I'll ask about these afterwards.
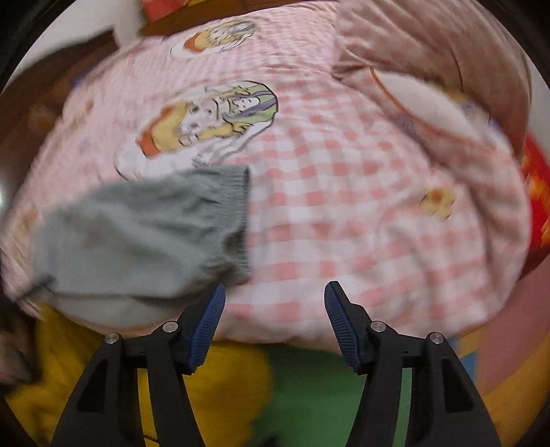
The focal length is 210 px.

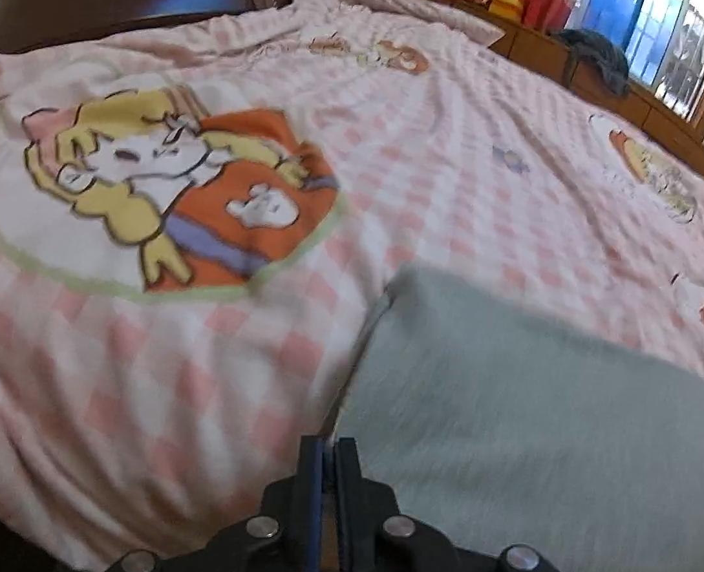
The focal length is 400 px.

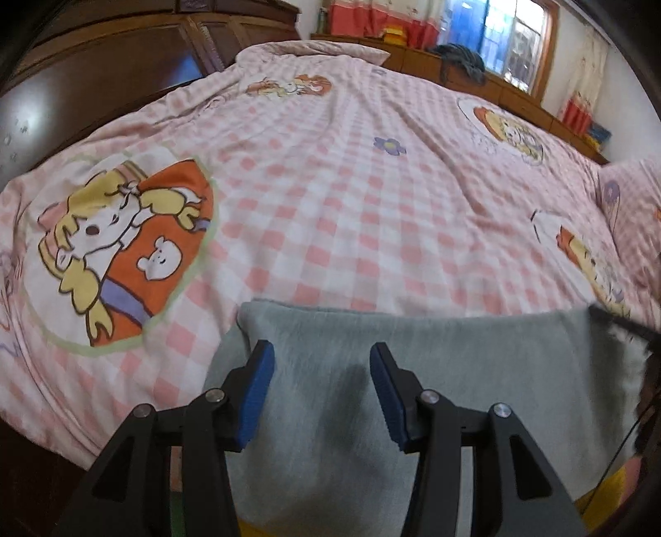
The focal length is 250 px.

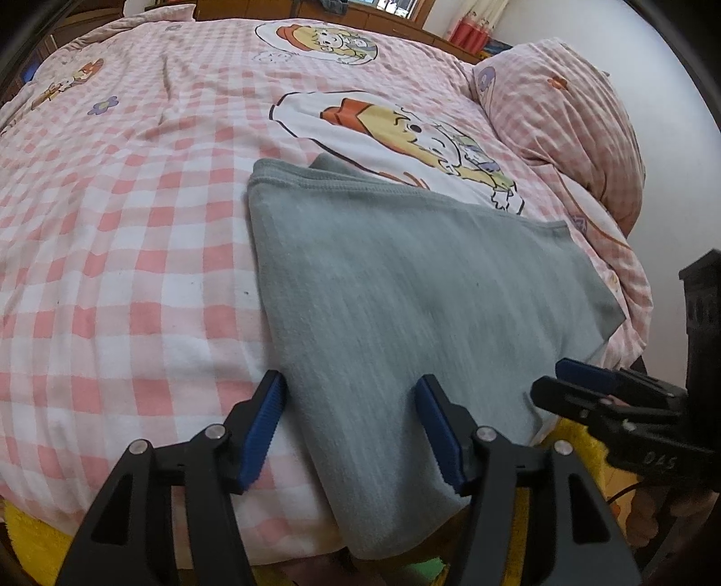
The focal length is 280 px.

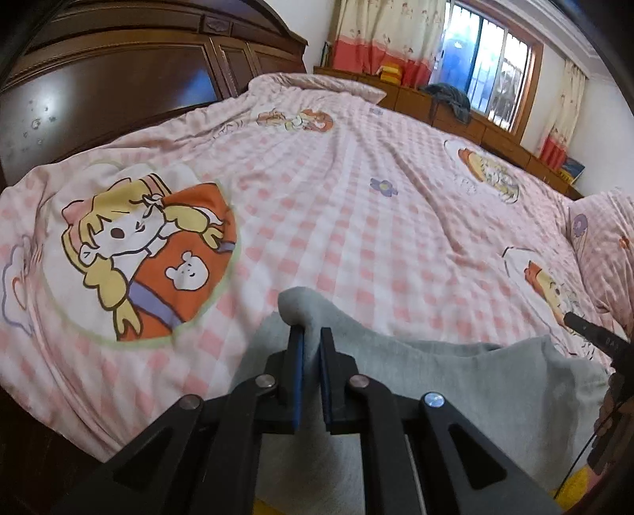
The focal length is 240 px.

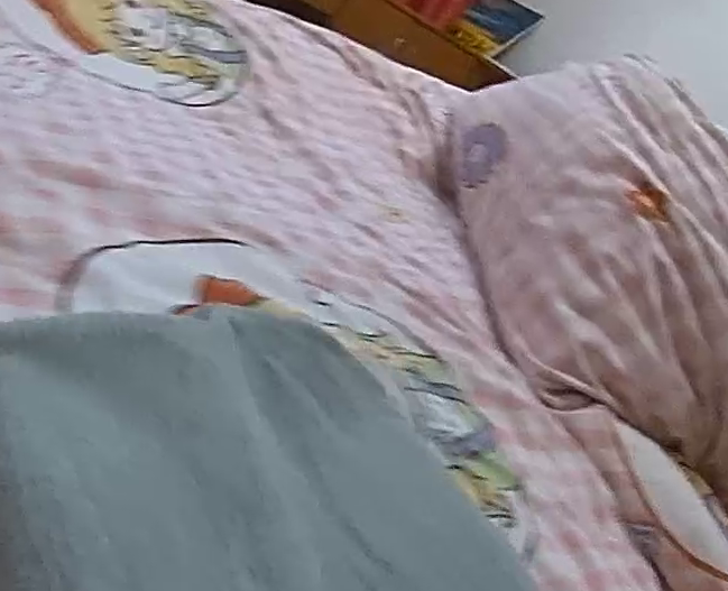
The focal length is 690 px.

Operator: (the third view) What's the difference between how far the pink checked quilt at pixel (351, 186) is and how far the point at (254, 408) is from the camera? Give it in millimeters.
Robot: 172 mm
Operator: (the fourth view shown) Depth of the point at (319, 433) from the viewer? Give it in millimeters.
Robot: 98 mm
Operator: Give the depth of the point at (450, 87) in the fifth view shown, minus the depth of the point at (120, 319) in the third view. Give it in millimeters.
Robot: 1318 mm
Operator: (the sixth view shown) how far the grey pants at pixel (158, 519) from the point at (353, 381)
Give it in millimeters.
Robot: 98 mm
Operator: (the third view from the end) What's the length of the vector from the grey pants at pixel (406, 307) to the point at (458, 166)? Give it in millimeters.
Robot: 255 mm
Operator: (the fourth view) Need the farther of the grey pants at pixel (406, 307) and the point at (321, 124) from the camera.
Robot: the point at (321, 124)
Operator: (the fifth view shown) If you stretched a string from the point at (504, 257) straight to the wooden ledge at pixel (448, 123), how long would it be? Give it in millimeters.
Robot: 2066 mm
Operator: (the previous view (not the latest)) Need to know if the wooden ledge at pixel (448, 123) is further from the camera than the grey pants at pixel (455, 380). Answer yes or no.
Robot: yes
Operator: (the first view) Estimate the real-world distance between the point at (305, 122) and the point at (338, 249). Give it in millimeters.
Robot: 181 mm
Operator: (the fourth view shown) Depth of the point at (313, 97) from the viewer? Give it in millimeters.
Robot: 285 mm
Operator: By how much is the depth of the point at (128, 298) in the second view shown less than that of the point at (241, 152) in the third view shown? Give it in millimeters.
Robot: 114 mm
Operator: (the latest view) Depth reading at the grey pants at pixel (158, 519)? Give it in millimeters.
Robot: 123 mm
